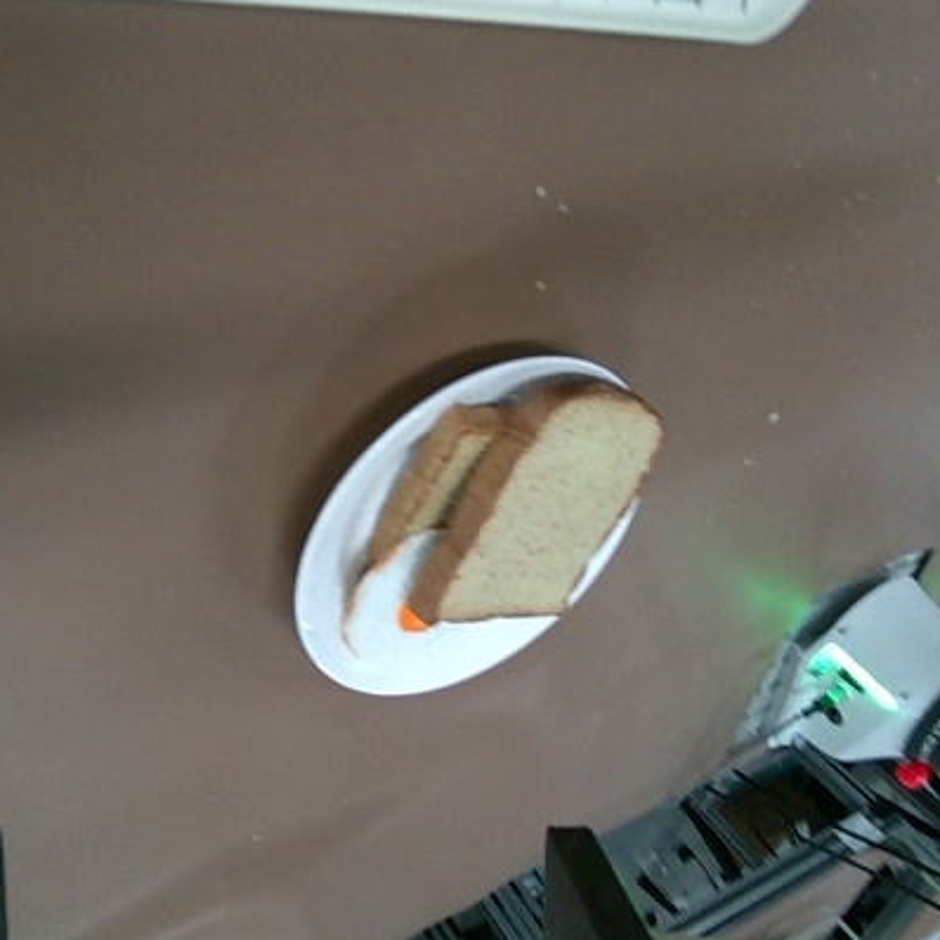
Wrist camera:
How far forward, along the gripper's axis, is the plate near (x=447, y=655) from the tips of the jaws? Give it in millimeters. Around 365 mm to go.
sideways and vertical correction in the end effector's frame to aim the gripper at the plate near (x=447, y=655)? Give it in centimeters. Move the gripper 7.5 cm right and 6.1 cm down.
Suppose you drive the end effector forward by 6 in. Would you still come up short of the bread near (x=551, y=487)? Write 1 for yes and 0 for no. 1
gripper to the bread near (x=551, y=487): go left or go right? Right.
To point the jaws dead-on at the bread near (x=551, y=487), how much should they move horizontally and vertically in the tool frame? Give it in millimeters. Go 114 mm right and 43 mm up.
